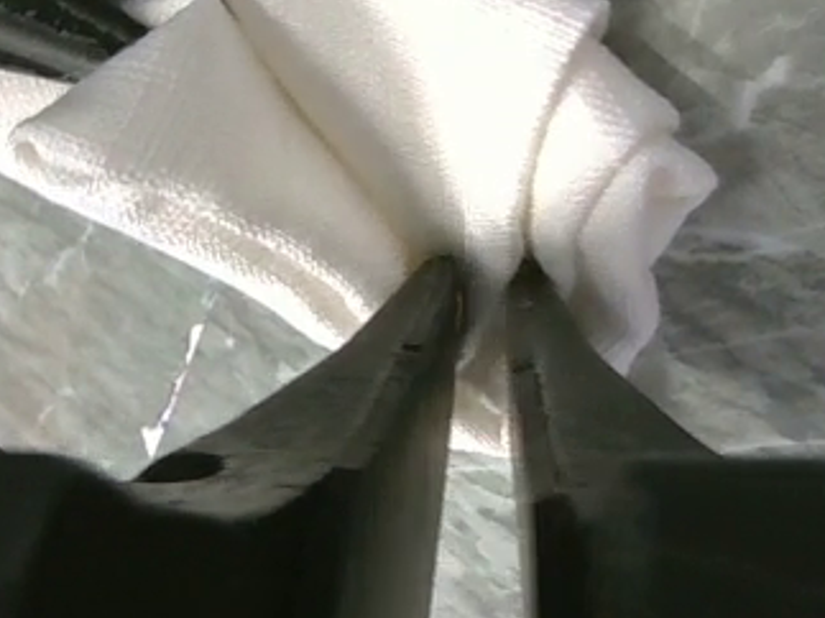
Determine the left-right offset of the cloth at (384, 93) from the fingertips. Give it in inches.
-> left: 0.4in
